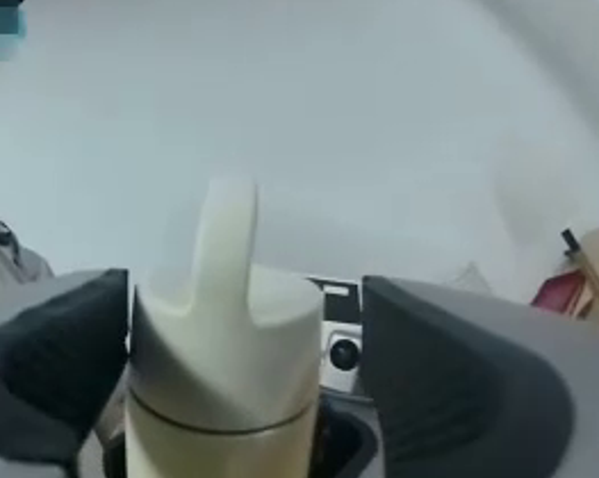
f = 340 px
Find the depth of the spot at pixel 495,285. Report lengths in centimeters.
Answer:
80.9 cm
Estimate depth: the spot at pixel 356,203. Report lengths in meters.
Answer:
0.777 m
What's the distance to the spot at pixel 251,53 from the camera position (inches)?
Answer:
31.3 in
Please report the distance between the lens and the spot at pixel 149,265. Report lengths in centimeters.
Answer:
67.1 cm
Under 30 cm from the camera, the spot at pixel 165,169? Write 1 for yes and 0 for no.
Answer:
0
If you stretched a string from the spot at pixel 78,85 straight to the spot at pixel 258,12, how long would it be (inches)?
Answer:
21.6 in
